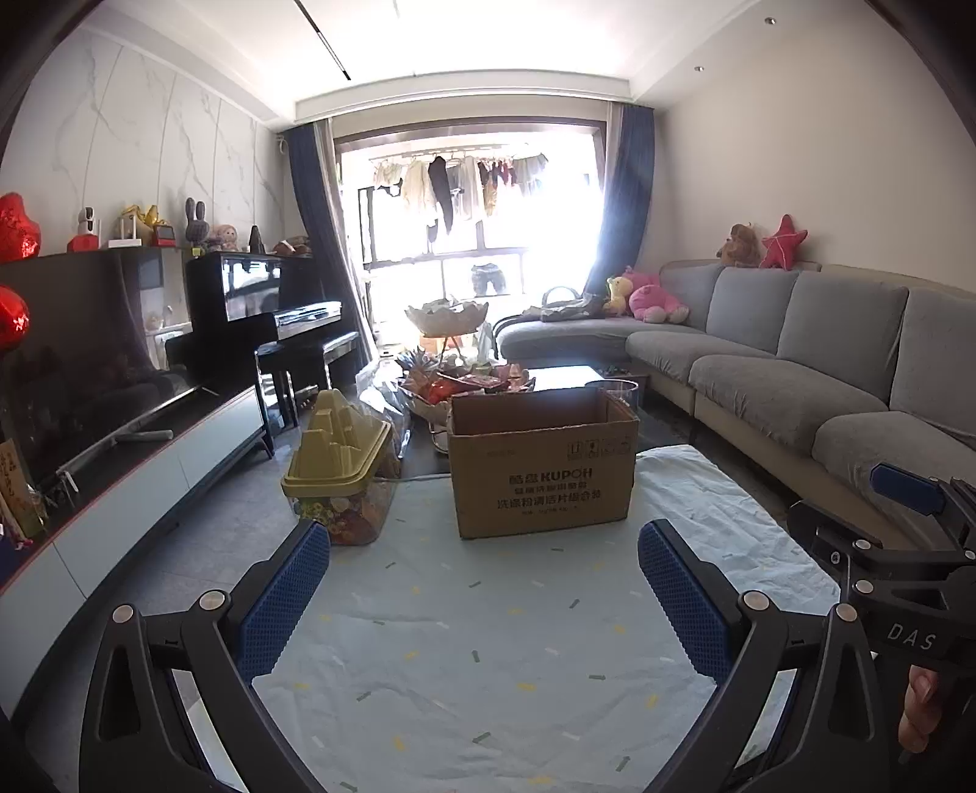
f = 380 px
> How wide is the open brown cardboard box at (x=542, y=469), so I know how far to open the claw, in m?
0.231 m
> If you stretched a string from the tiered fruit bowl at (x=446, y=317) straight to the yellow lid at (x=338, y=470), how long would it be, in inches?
16.9 in
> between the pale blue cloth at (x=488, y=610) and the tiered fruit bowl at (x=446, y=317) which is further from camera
the tiered fruit bowl
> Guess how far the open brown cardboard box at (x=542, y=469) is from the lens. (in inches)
17.4 in
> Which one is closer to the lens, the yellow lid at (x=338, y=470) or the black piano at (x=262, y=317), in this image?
the yellow lid
